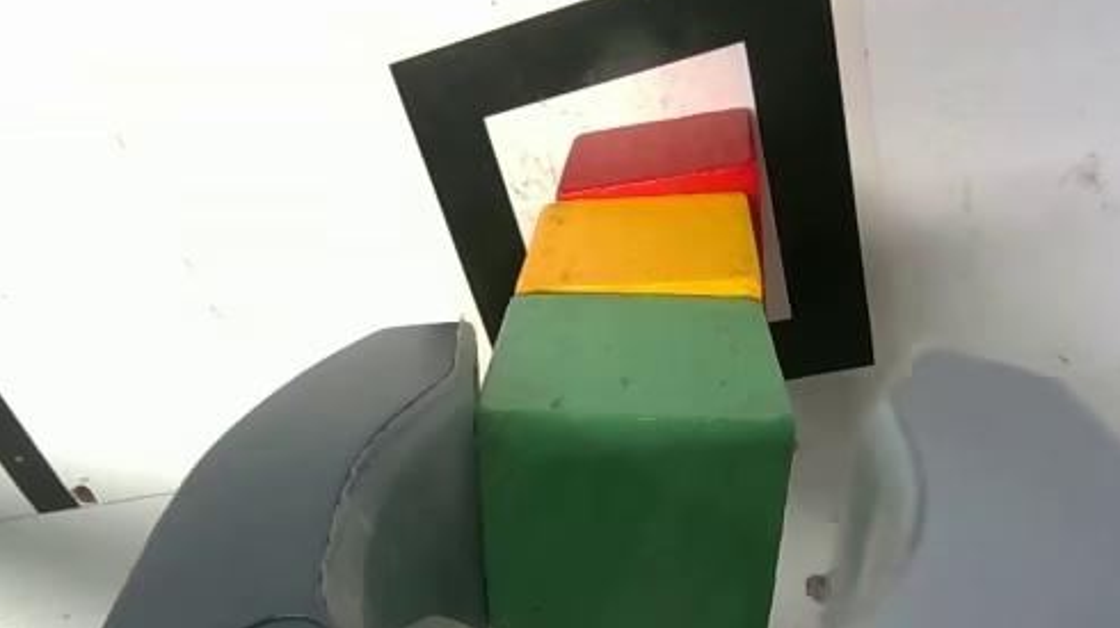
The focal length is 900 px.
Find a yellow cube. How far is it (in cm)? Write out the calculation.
Position in the image: (648, 243)
Edges: (532, 241), (754, 247)
Apparent span = sqrt((754 - 532)**2 + (247 - 241)**2) = 222 px
Real span ~ 3.9 cm
Distance from the camera = focal length * real span / apparent span = 900 * 3.9 / 222 = 15.8 cm
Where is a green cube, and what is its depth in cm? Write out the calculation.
Position in the image: (634, 412)
Edges: (481, 467), (787, 477)
Apparent span = sqrt((787 - 481)**2 + (477 - 467)**2) = 306 px
Real span ~ 3.9 cm
Distance from the camera = focal length * real span / apparent span = 900 * 3.9 / 306 = 11.5 cm
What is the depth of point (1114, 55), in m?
0.18
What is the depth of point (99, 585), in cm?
34.5
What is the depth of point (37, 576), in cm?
34.9
